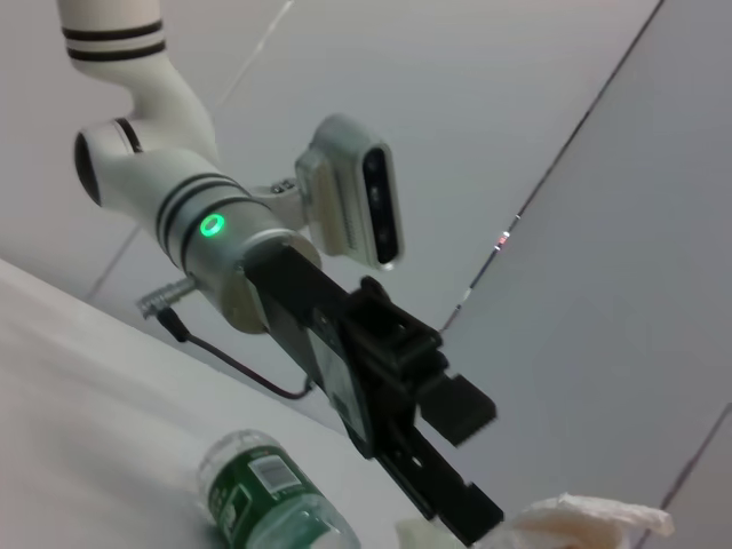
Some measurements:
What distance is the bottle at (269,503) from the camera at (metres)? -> I'd estimate 0.399 m.
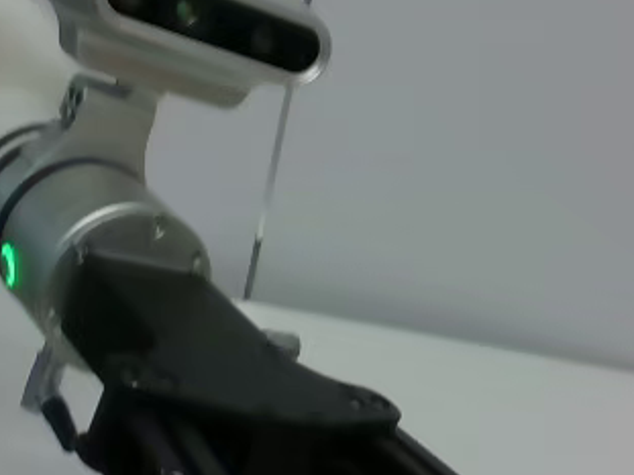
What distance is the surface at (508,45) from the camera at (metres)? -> I'd estimate 0.774 m.
